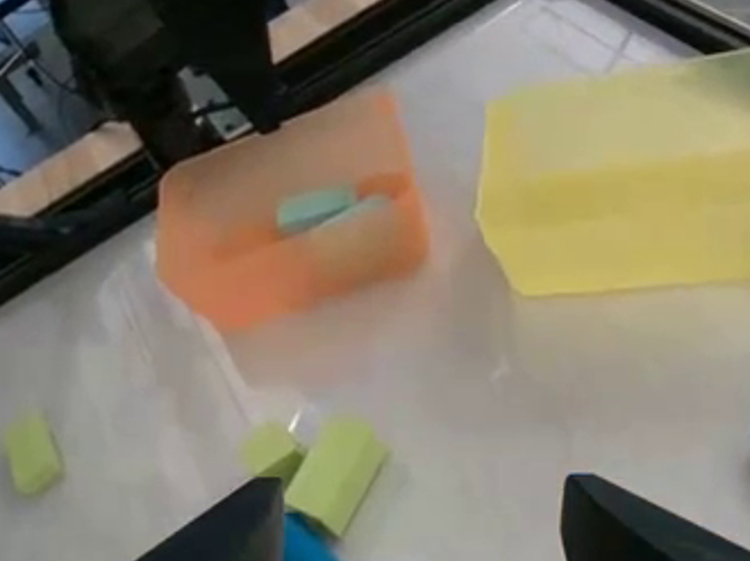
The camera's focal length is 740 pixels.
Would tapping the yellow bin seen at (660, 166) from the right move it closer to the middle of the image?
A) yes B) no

A)

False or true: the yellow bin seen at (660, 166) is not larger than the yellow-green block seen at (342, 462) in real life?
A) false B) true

A)

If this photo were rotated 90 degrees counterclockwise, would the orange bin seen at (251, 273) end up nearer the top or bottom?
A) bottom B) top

A)

